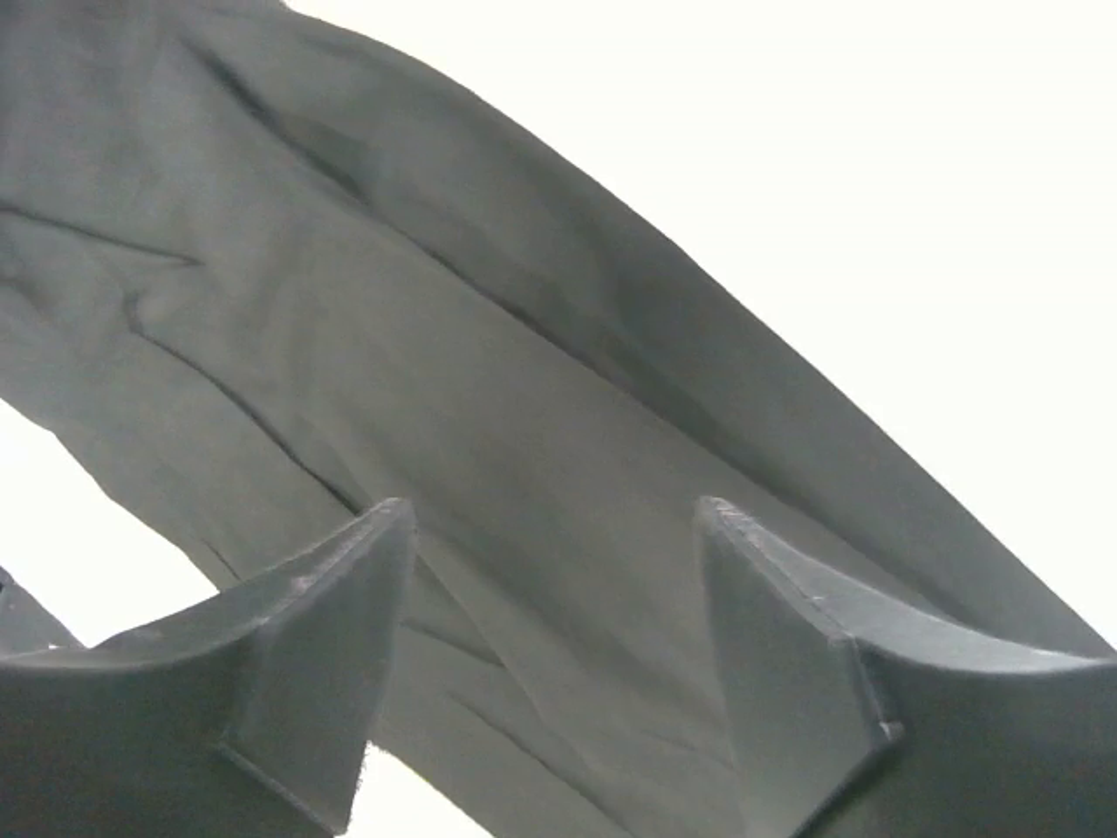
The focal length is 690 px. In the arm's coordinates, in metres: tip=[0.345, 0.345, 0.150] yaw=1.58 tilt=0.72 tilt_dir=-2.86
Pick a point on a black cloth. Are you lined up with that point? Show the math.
Black cloth: at (308, 288)
Where the gripper would land, going straight down: (632, 415)
Error right in the picture ≈ -0.143 m
Error up in the picture ≈ 0.049 m
Picture right, in the arm's axes = (cos(yaw), sin(yaw)) = (cos(1.58), sin(1.58)) = (-0.009, 1.000)
Picture up, in the arm's axes = (-sin(yaw), cos(yaw)) = (-1.000, -0.009)
Move = error right * picture right + error up * picture up = -0.143 * (-0.009, 1.000) + 0.049 * (-1.000, -0.009) = (-0.048, -0.143) m
New position = tip + move = (0.345, 0.345) + (-0.048, -0.143) = (0.297, 0.202) m
Length of the move = sqrt((-0.048)^2 + (-0.143)^2) = 0.151 m
Lined up (within 0.02 m)? 0.151 >= 0.02, so no
